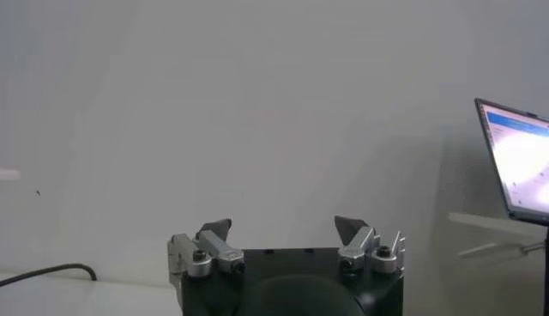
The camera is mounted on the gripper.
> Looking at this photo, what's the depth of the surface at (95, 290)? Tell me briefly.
42.5 centimetres or so.
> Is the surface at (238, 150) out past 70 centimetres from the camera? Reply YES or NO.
NO
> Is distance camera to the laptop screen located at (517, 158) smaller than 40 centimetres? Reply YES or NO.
NO
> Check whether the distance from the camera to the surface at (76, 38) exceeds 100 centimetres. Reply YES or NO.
NO
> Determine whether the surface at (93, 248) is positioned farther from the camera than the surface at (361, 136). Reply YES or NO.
NO
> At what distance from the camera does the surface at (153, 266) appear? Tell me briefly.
Roughly 49.1 centimetres from the viewpoint.
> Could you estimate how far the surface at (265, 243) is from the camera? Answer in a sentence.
The depth is 53.7 centimetres.
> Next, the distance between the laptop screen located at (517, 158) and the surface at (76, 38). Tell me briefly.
Around 87.7 centimetres.
